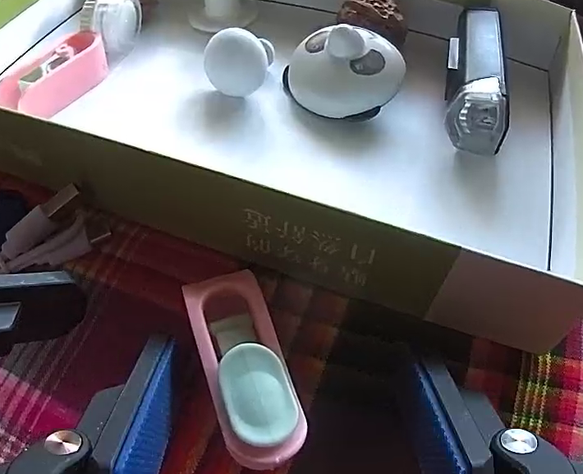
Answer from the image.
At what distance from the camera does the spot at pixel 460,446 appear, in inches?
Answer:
3.0
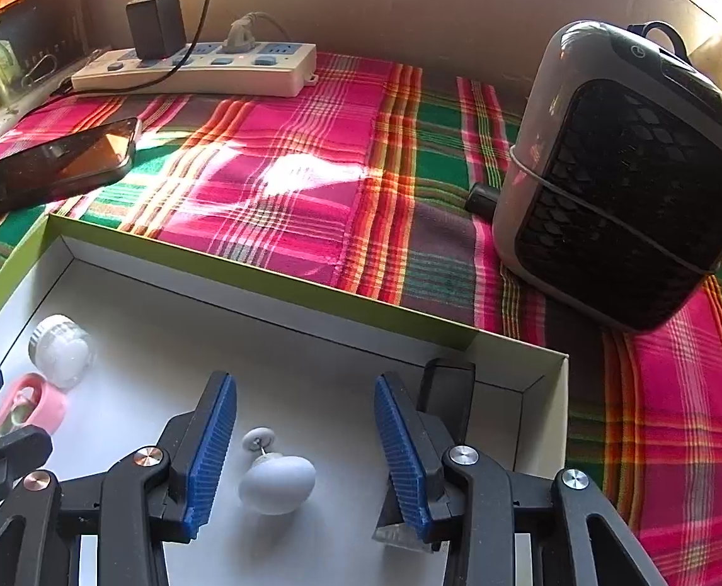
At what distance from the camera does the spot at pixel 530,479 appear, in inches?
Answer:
3.0
